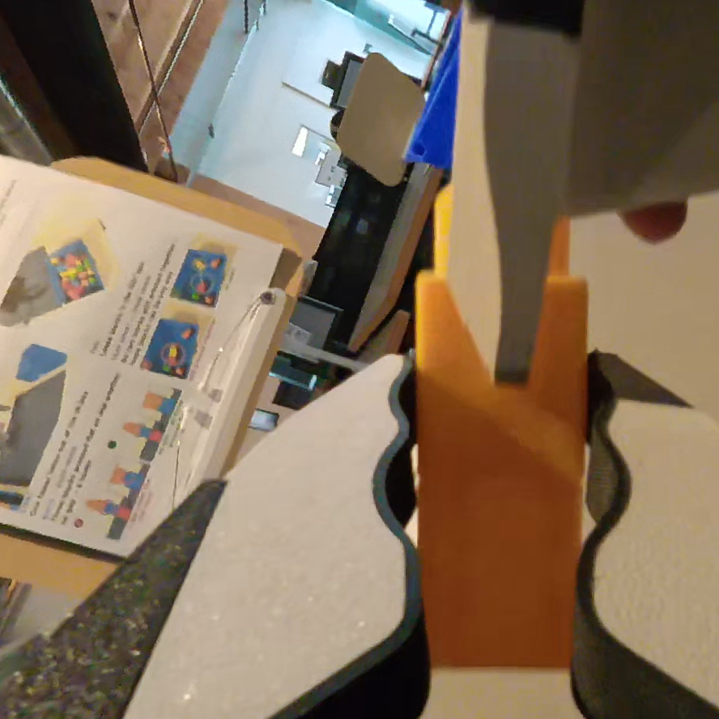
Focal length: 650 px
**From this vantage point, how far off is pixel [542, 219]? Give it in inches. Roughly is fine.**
I'd estimate 4 inches.

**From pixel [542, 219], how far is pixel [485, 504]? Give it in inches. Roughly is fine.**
2 inches or so.

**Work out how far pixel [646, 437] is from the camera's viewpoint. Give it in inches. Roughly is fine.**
Around 4 inches.

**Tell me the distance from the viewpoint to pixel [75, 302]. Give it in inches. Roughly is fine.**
Depth: 24 inches.

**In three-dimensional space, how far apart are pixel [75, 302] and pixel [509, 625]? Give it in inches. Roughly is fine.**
Roughly 22 inches in a straight line.

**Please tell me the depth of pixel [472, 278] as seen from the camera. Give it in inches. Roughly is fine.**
Roughly 4 inches.

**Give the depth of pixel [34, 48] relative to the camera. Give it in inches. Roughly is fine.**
About 165 inches.

